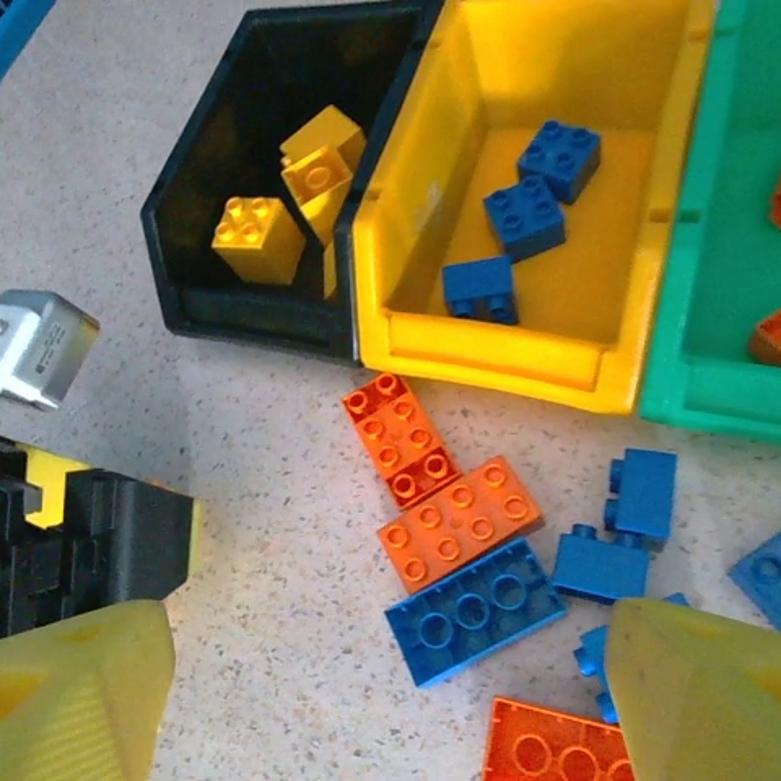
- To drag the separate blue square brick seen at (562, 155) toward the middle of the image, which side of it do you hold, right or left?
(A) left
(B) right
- A
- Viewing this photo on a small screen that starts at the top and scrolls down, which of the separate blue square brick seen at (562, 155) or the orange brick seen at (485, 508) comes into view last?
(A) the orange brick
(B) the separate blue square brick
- A
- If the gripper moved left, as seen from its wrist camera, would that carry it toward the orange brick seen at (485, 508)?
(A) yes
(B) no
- B
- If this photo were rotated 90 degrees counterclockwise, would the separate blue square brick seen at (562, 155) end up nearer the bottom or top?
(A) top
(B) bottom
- A
